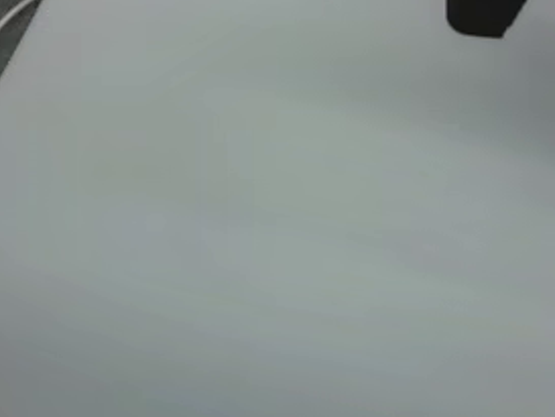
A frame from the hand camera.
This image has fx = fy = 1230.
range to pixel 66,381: 0.26 m
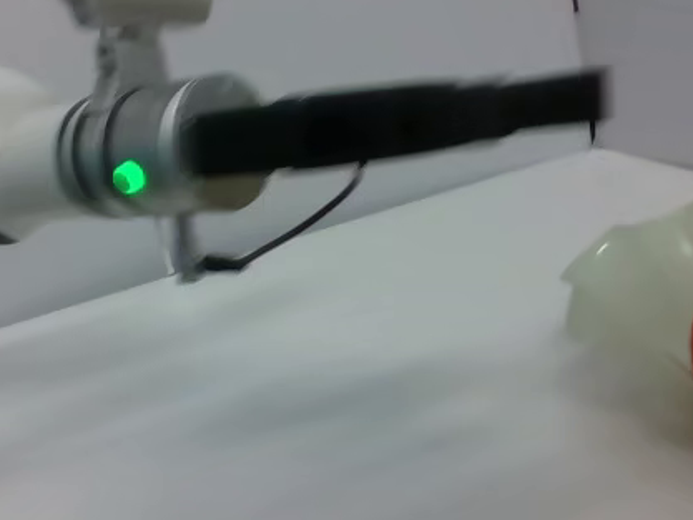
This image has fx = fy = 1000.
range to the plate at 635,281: 0.54 m
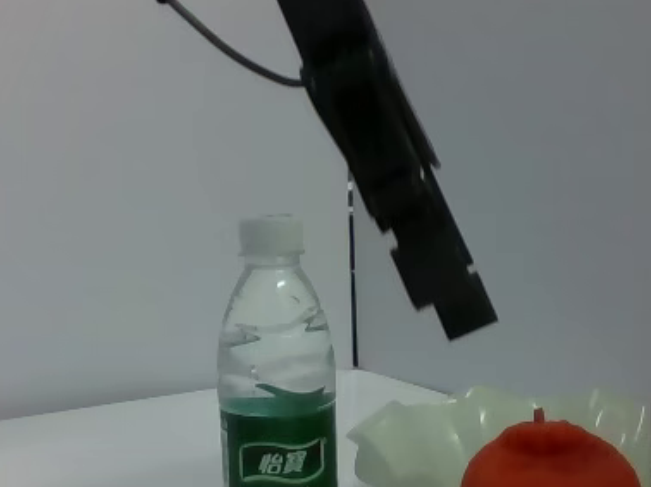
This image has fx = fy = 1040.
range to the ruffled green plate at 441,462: 0.61 m
